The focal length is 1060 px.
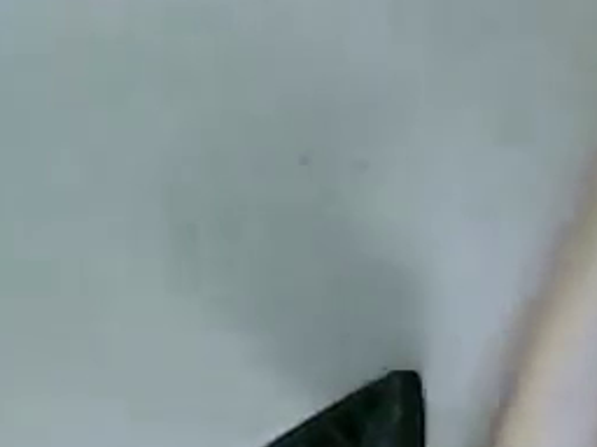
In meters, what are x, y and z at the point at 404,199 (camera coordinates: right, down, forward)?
(0.013, -0.003, 0.132)

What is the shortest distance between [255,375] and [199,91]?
3.9 cm

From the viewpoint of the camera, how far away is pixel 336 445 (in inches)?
4.58

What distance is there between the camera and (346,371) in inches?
5.55

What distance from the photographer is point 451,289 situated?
0.135 m

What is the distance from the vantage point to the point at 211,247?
13.7cm

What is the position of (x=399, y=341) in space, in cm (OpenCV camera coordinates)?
(1.3, 1.6, 13.8)

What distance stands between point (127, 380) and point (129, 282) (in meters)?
0.014

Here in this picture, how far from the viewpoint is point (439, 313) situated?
0.136m

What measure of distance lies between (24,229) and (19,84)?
0.018 m

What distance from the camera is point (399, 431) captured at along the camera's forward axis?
12.3cm

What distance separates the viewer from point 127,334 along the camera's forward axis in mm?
143

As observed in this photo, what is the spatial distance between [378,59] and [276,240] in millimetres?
27

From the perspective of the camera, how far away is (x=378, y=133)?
12.9 centimetres

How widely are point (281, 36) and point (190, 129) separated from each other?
0.053ft

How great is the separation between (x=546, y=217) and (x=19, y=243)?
66 mm

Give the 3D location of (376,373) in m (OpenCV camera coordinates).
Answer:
(0.010, 0.020, 0.140)

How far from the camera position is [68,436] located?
149 millimetres
